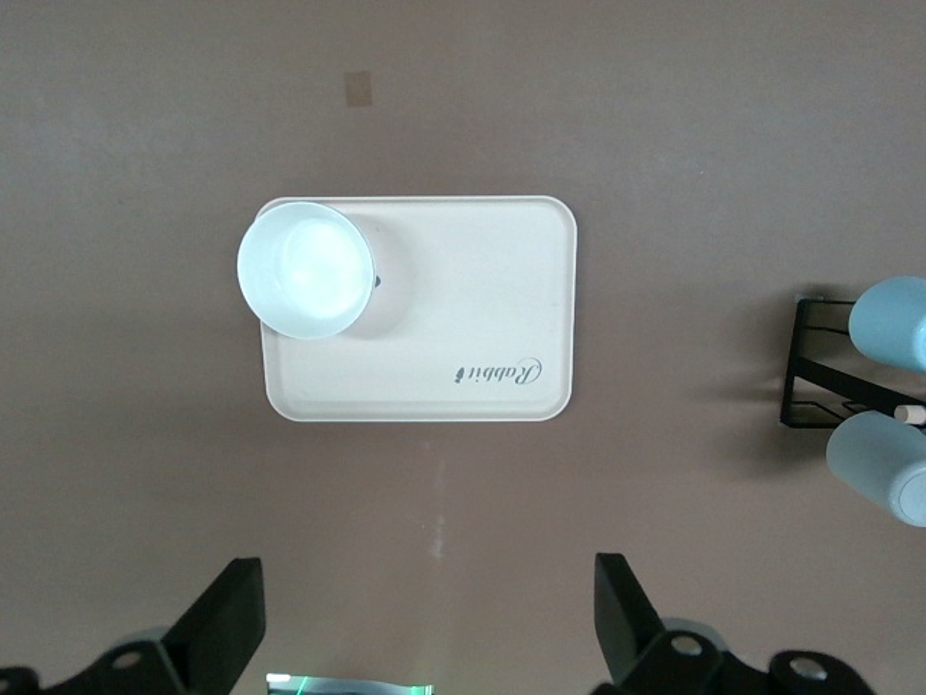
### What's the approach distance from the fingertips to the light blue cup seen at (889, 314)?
28 cm.

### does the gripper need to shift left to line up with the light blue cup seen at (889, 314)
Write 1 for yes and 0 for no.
0

